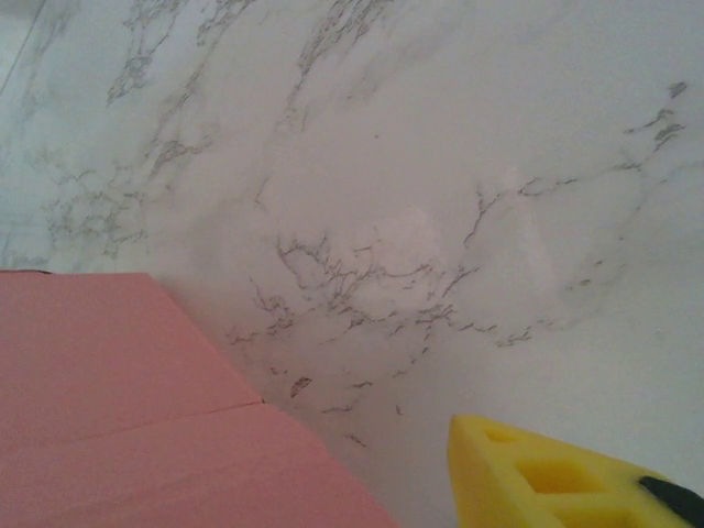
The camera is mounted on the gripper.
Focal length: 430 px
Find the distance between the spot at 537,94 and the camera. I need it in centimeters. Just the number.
12.5
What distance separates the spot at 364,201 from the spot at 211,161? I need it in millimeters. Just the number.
105
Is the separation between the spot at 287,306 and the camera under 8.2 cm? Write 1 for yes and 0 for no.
0
